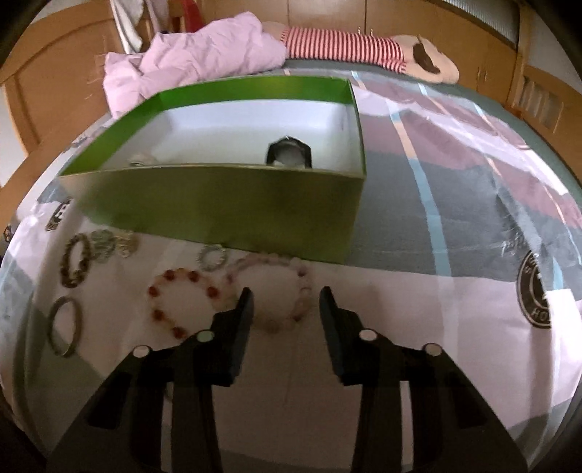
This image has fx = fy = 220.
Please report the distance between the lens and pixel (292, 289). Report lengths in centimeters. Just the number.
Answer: 13.8
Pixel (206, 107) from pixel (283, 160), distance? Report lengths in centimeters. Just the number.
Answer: 17.0
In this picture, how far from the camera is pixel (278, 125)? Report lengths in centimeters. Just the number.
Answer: 26.5
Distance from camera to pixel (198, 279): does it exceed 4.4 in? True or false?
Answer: true
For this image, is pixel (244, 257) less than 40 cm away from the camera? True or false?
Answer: true
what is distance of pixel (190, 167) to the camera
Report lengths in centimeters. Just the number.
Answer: 10.2
